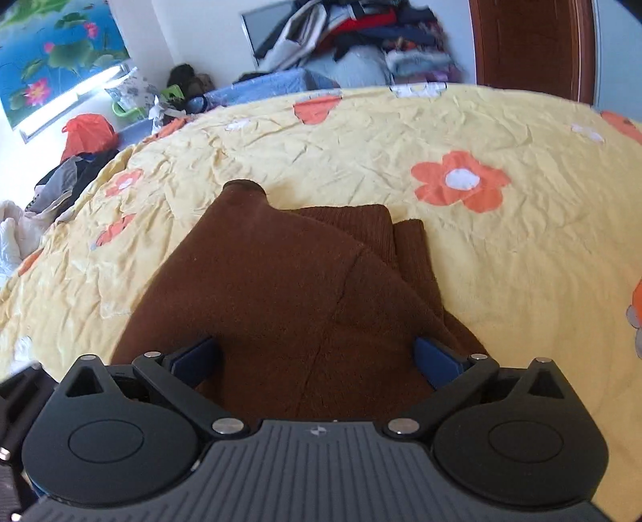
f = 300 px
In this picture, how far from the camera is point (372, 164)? roughly 29.4 cm
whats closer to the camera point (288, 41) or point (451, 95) point (451, 95)
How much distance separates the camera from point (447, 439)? roughly 5.0 cm
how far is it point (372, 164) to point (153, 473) roughly 30.6 cm
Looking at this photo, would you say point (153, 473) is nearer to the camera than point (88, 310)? yes
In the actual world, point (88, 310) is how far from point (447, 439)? roughly 33.6 cm
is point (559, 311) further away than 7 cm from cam yes
